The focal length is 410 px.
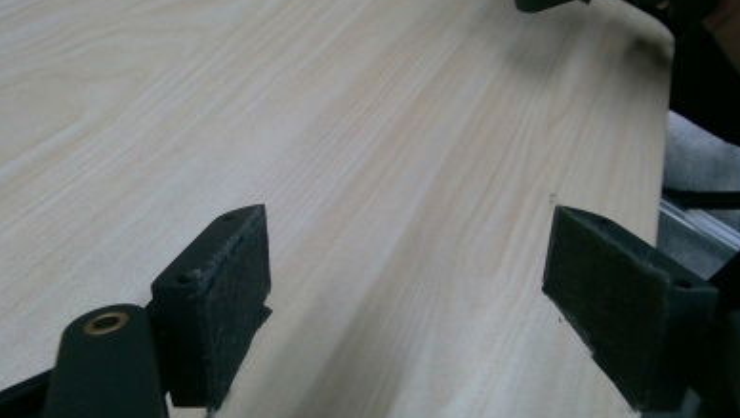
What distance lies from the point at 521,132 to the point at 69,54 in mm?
208

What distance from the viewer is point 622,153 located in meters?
0.227

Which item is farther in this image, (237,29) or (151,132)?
(237,29)

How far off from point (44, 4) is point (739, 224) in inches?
68.92

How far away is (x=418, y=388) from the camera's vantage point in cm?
13.2

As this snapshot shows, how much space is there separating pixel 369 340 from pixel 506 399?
0.165 ft

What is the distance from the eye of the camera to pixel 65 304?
0.389ft

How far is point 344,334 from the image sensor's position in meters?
0.135

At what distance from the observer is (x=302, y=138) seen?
0.569 ft

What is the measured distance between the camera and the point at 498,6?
28.1 centimetres

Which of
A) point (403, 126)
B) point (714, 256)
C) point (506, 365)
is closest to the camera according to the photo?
point (506, 365)

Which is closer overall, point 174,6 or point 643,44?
point 174,6

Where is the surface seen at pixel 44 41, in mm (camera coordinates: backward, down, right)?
(-166, -68, -132)

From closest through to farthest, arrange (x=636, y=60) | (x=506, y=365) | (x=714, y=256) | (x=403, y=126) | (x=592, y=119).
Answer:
1. (x=506, y=365)
2. (x=403, y=126)
3. (x=592, y=119)
4. (x=636, y=60)
5. (x=714, y=256)

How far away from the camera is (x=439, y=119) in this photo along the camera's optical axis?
20.3 cm

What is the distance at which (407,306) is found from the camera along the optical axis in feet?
0.479

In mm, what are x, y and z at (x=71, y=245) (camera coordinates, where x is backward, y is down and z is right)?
(-127, 11, -93)

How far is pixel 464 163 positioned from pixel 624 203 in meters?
0.088

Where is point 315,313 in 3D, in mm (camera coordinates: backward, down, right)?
(-136, 35, -18)

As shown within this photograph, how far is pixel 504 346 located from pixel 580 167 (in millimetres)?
113

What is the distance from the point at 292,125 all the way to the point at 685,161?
1626 millimetres

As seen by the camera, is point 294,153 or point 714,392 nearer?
point 714,392

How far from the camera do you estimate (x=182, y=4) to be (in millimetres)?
199
